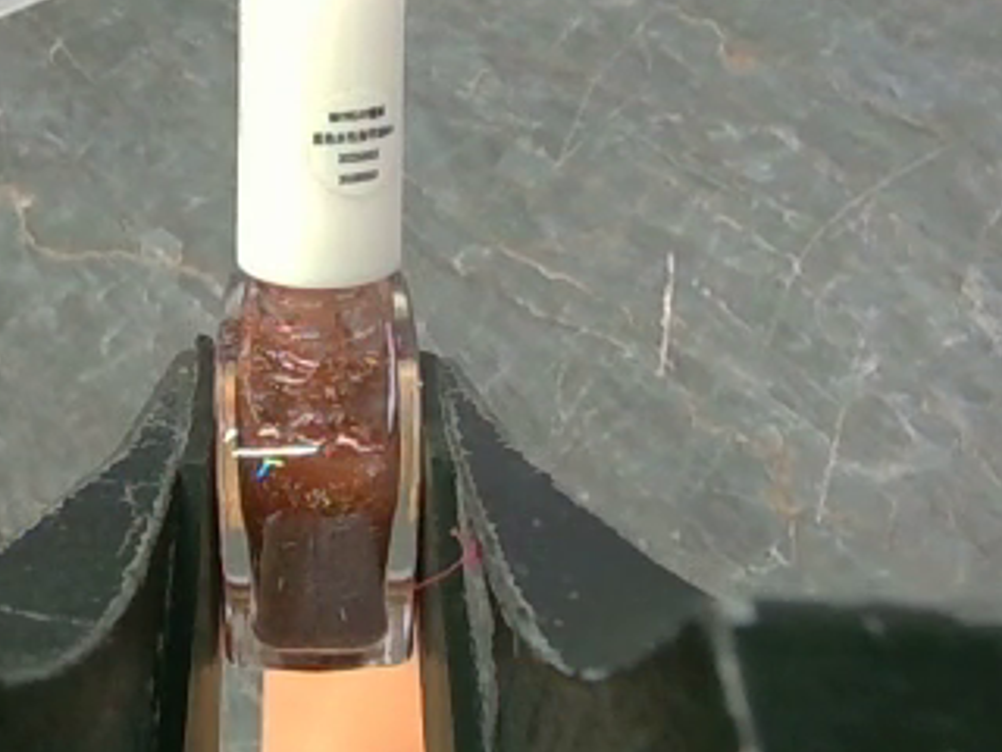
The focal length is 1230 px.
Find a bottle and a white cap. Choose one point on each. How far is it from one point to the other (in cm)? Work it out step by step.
Bottle: pixel (320, 361), depth ≈ 11.6 cm
White cap: pixel (320, 7), depth ≈ 10.7 cm
Gap in the image plane ≈ 3.2 cm
Depth gap = 11.6 − 10.7 = 0.9 cm
Straight-line distance = √(gap in the image plane² + depth gap²) = √(3.2² + 0.9²) = 3.3 cm
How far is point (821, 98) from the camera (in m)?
0.63
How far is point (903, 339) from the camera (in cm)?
54.1
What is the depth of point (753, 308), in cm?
56.0
